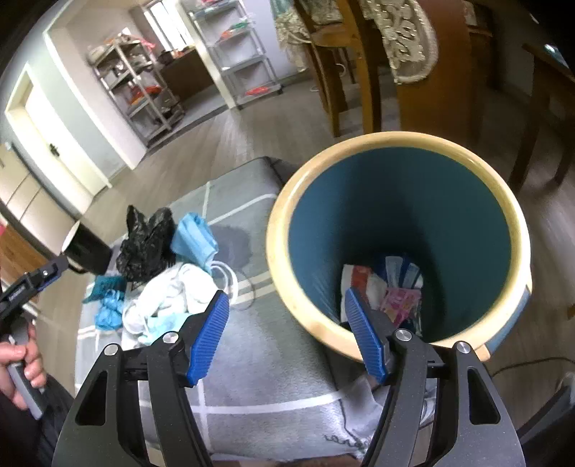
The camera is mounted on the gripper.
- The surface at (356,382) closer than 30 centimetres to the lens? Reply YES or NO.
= YES
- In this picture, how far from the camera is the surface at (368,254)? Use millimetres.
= 376
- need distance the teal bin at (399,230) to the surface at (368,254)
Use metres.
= 0.071
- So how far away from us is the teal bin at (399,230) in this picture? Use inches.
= 13.4
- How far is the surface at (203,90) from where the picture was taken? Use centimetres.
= 267.8
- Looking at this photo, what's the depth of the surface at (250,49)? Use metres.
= 1.122
